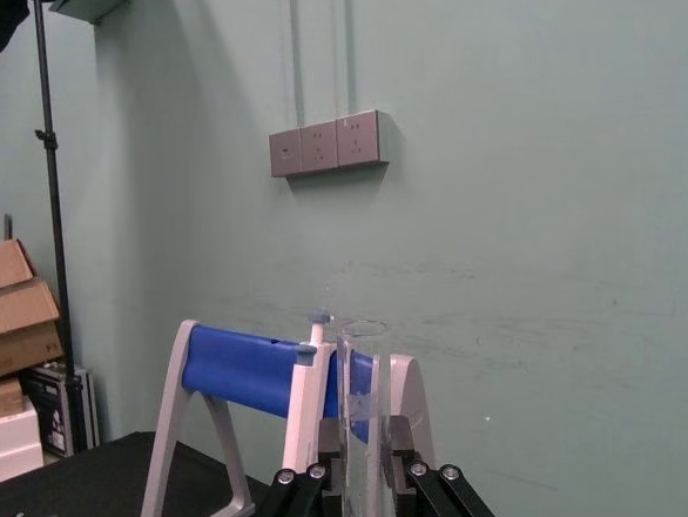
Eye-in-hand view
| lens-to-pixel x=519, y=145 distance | 68.9 cm. |
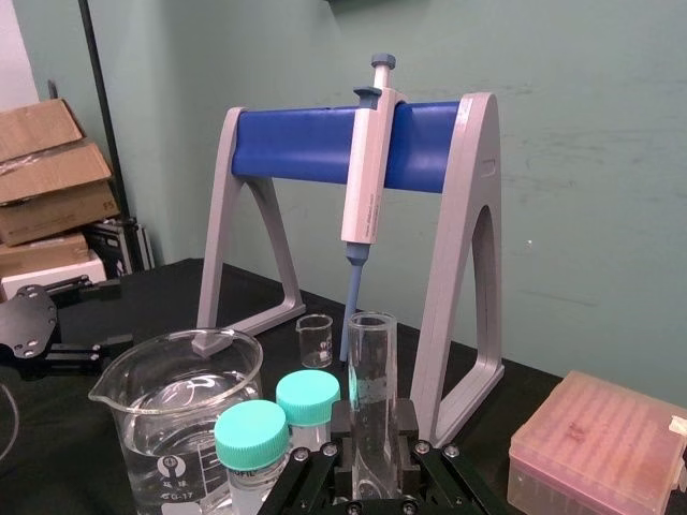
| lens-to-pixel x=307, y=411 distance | 21.1 cm. |
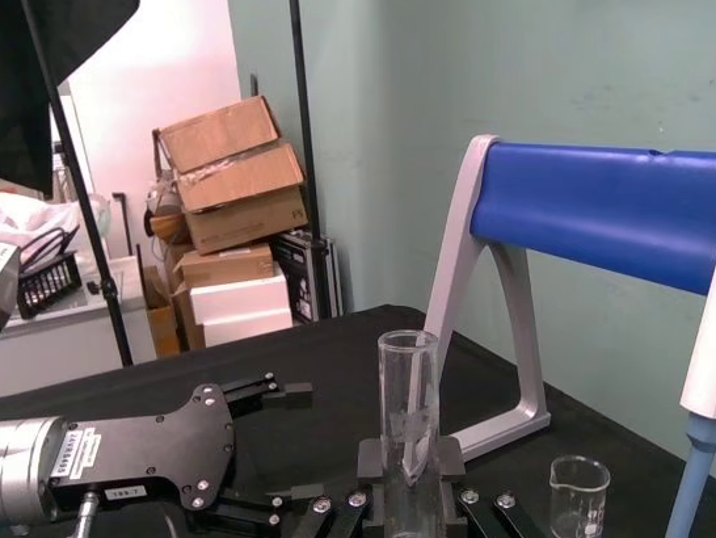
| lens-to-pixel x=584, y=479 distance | 36.7 cm. |
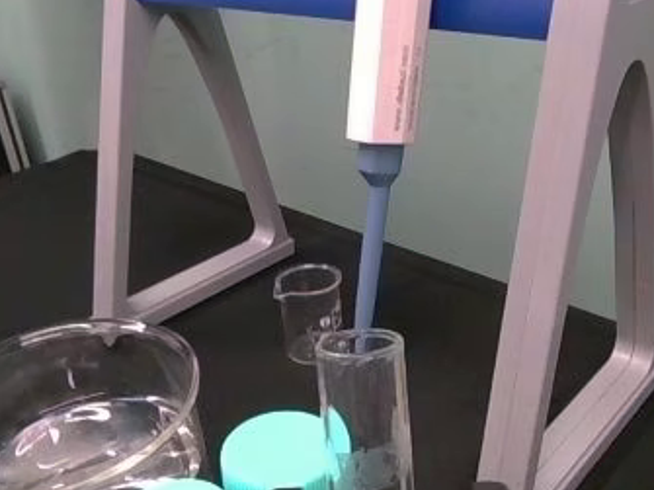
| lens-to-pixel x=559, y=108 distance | 27.2 cm. |
